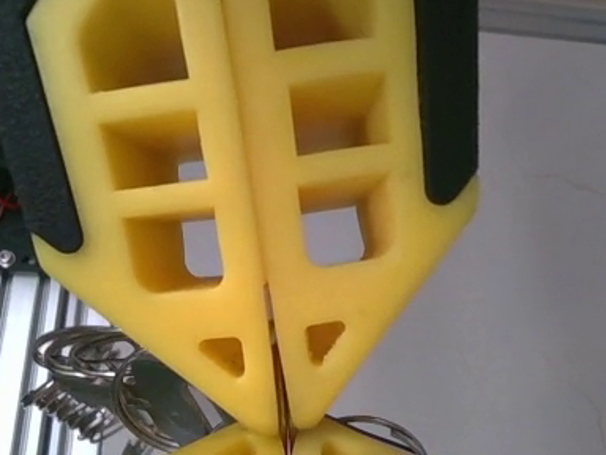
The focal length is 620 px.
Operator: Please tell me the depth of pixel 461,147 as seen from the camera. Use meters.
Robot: 0.071
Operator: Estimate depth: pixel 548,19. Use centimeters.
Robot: 76.3
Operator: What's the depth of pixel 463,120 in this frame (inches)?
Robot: 2.8
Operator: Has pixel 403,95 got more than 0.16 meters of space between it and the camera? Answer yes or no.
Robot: No
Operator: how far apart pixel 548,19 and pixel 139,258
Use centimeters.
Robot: 80.2
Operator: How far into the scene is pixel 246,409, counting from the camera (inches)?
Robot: 3.1
